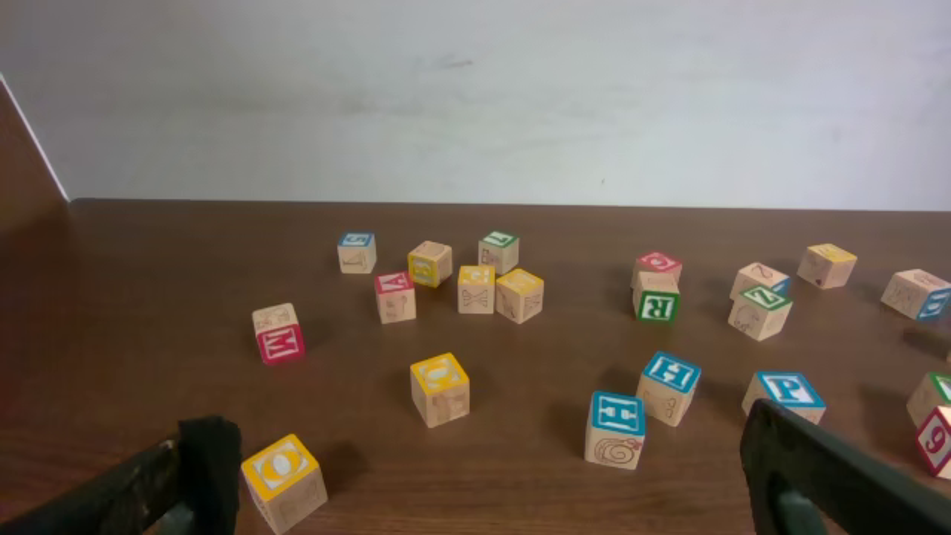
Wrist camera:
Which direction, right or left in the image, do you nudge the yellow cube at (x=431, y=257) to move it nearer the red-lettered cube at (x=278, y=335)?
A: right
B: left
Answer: B
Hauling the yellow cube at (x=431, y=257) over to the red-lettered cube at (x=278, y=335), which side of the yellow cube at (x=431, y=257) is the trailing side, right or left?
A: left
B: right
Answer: B
